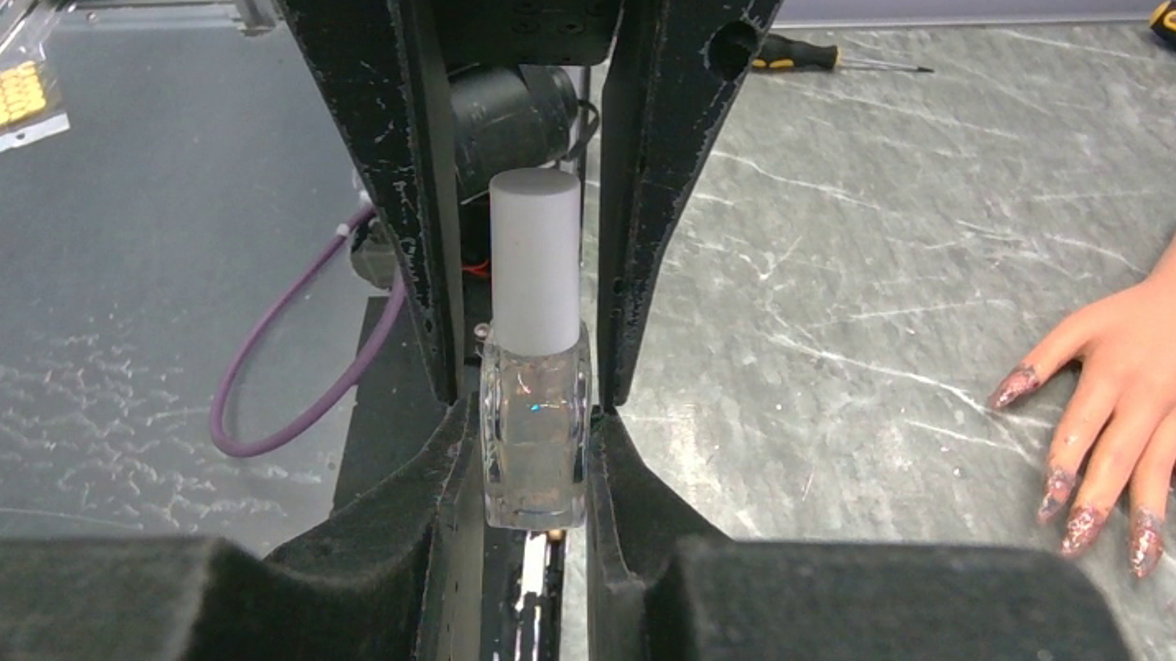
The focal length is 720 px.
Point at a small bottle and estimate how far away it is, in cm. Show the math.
Pixel: (535, 365)
Opposite edges: (484, 350), (589, 350)
Span in pixels = 589 − 484 = 105 px
Actual span ≈ 2.0 cm
Distance from the camera = focal length × actual span ÷ span in pixels = 720 × 2.0 ÷ 105 = 13.7 cm
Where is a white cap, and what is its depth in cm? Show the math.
Pixel: (535, 194)
Opposite edges: (535, 170), (535, 355)
Span in pixels = 355 − 170 = 185 px
Actual span ≈ 3.3 cm
Distance from the camera = focal length × actual span ÷ span in pixels = 720 × 3.3 ÷ 185 = 12.8 cm
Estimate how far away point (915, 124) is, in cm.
52.7
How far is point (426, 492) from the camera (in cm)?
9.4
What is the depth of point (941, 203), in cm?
48.3
